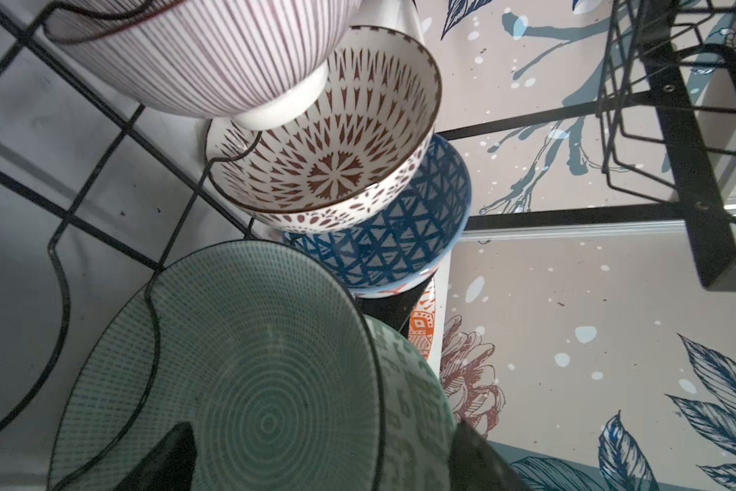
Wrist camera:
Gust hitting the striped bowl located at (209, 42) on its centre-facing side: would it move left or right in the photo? left
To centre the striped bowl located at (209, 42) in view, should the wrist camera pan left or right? left
